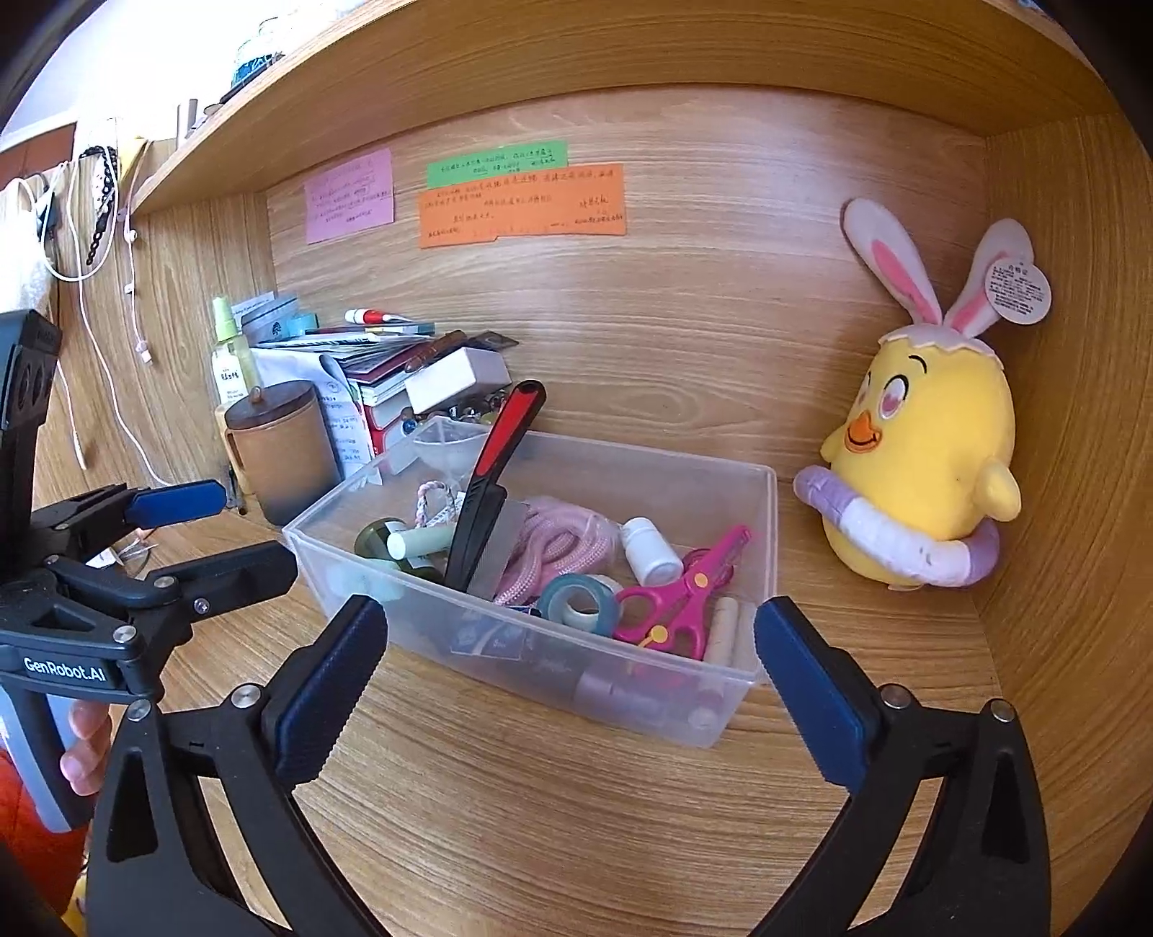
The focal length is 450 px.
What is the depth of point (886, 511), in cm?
20.8
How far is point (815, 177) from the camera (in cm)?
24.7
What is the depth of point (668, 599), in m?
0.239
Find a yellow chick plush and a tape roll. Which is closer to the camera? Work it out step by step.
Yellow chick plush: at (914, 486), depth ≈ 19.7 cm
Tape roll: at (558, 597), depth ≈ 22.5 cm
Depths: 19.7 < 22.5
Answer: yellow chick plush
